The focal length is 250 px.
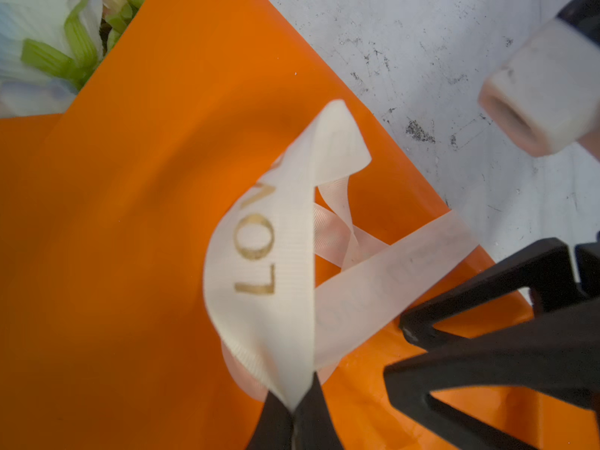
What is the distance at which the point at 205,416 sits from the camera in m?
0.122

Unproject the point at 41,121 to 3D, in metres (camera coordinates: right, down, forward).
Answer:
(-0.116, -0.043, 0.111)

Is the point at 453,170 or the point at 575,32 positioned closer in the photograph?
the point at 575,32

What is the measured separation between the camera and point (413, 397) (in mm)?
98

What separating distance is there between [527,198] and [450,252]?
14.4cm

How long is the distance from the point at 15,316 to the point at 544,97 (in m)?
0.205

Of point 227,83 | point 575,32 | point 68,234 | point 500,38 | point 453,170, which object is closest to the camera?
point 575,32

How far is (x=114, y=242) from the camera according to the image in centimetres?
11.6

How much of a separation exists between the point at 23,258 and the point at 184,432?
0.100 metres

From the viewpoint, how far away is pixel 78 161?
0.113 metres

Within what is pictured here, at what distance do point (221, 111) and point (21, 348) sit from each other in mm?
132

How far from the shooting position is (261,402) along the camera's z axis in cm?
13.1

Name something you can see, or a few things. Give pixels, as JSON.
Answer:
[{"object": "cream ribbon", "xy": [266, 254]}]

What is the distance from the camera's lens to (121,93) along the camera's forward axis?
0.125m

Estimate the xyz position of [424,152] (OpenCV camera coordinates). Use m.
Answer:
(0.105, -0.057, 0.214)

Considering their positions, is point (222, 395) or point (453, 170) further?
point (453, 170)

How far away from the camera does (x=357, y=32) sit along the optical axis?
23.1cm

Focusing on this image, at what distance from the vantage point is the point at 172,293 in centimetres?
12.4
